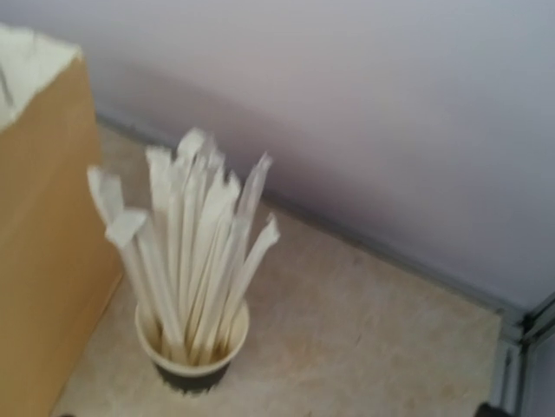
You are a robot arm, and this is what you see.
> Is it more than 60 cm from the camera to pixel (143, 320)?
no
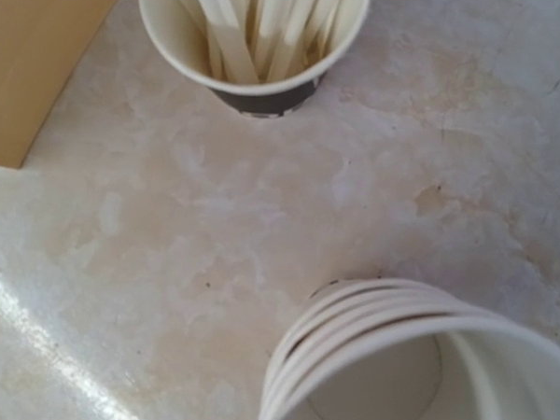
> Is it more than 60 cm from the camera to pixel (217, 387)?
no
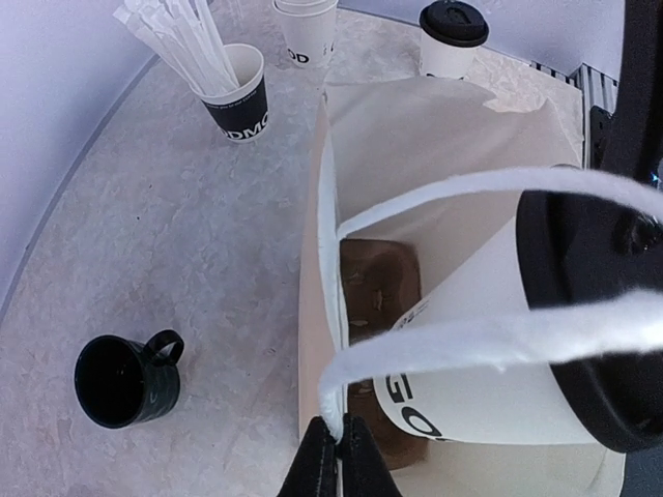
> Is it more than 76 cm from the camera to pixel (229, 276)?
no
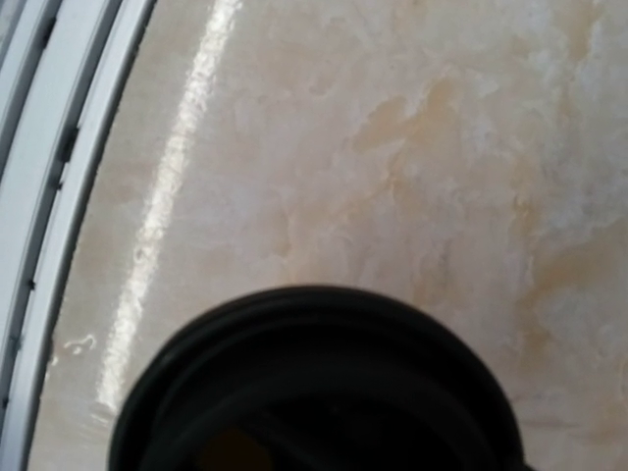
> Is it more than 40 cm from the camera to pixel (339, 143)?
no
